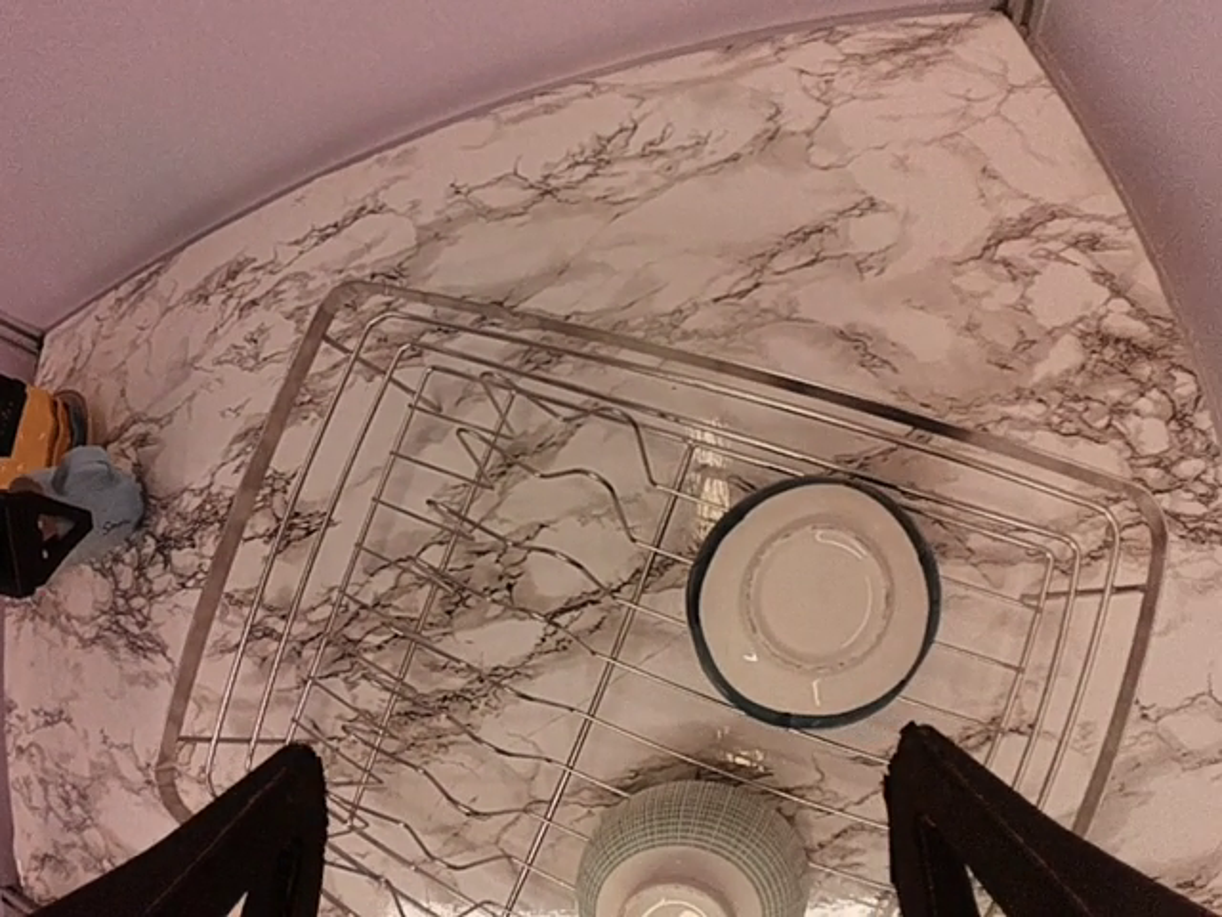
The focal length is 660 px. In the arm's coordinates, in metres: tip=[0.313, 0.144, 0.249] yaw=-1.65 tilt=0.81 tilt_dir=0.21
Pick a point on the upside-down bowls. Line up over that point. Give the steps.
Upside-down bowls: at (692, 849)
Where the gripper would land: (724, 705)
Offset right in the picture: about -0.013 m
Offset up in the picture: about -0.062 m
Picture right, in the arm's axes = (cos(yaw), sin(yaw)) = (cos(-1.65), sin(-1.65)) = (-0.079, -0.997)
Picture up, in the arm's axes = (-sin(yaw), cos(yaw)) = (0.997, -0.079)
Move = offset right * picture right + offset up * picture up = -0.013 * (-0.079, -0.997) + (-0.062) * (0.997, -0.079) = (-0.061, 0.018) m
New position = tip + move = (0.313, 0.144) + (-0.061, 0.018) = (0.252, 0.162) m
Length of the move = sqrt((-0.061)^2 + 0.018^2) = 0.064 m
Lined up already (within 0.02 m)? 0.064 >= 0.02, so no
